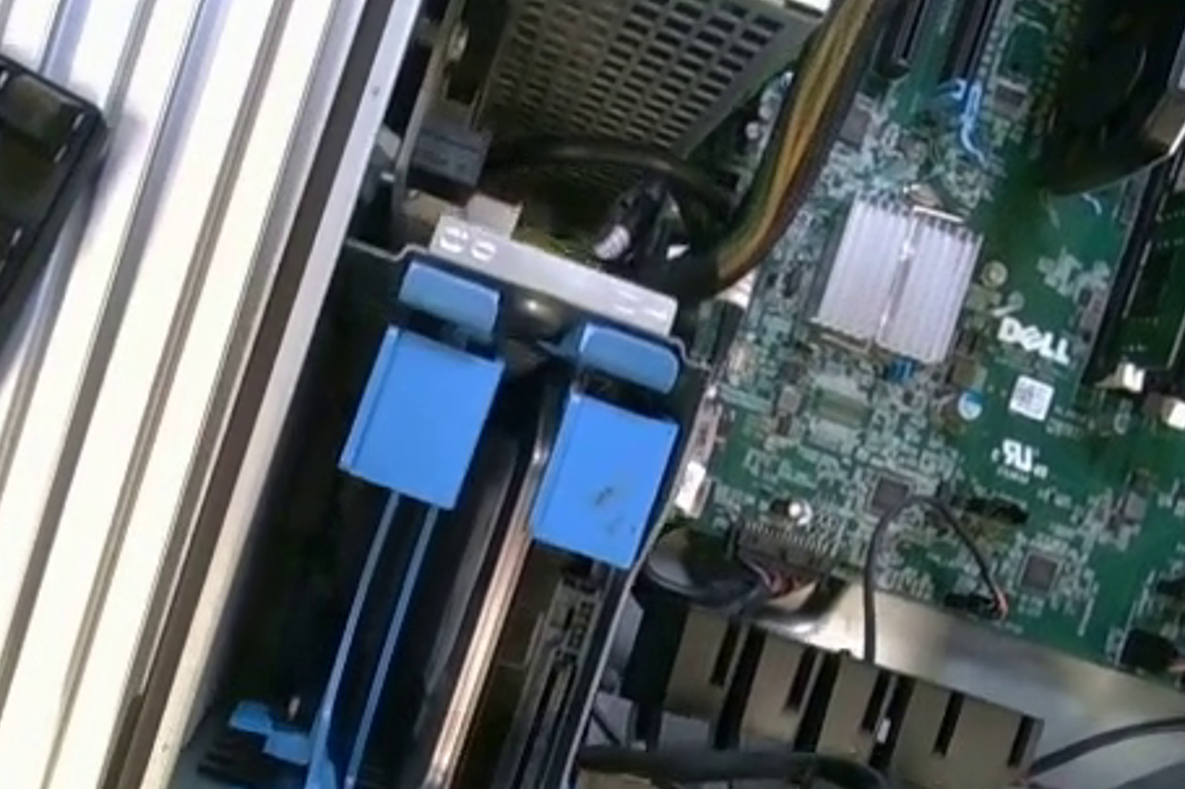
Can you confirm whether the small silver heatsink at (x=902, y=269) is narrower than 2 centimetres?
(1) No
(2) Yes
=> 1
To get to the small silver heatsink, must the motherboard at (x=1139, y=516) move right or left in the picture?
(1) right
(2) left
=> 2
Tell me whether the small silver heatsink needs to go down or up in the image to reach the motherboard at (x=1139, y=516).
(1) down
(2) up
=> 1
